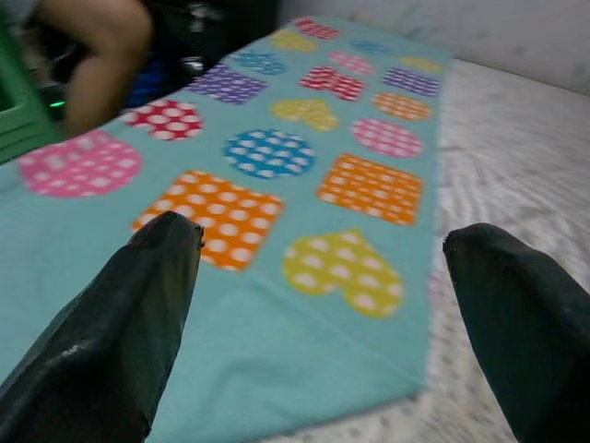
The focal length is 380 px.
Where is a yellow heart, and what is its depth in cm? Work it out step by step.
Location: (343, 271)
Edges: (289, 246), (401, 287)
Size in the image = sqrt((401 - 289)^2 + (287 - 246)^2) = 119 px
Physical size: about 12.6 cm
Distance from the camera = focal length * physical size / size in the image = 380 * 12.6 / 119 = 40.2 cm
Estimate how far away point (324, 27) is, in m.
1.120
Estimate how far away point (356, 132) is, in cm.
66.5
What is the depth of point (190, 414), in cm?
26.0
